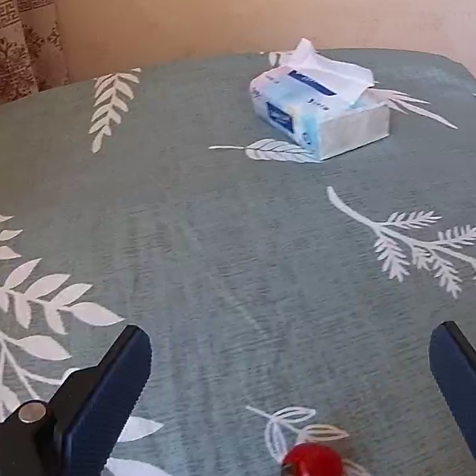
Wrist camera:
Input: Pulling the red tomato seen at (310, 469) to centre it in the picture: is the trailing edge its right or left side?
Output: Right
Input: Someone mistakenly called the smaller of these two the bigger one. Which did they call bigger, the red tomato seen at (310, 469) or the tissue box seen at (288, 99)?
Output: The red tomato
